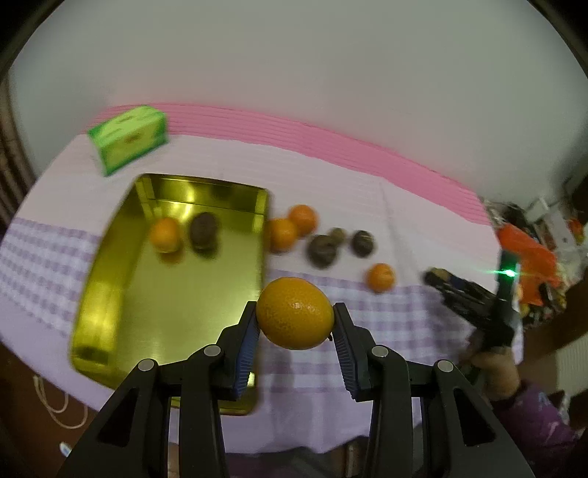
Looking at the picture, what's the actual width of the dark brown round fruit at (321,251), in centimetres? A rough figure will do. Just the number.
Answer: 4
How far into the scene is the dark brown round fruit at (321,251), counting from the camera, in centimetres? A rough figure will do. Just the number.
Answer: 26
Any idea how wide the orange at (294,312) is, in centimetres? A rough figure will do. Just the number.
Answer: 4
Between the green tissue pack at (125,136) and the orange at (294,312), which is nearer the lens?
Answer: orange
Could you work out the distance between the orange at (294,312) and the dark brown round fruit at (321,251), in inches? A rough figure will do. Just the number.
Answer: 7
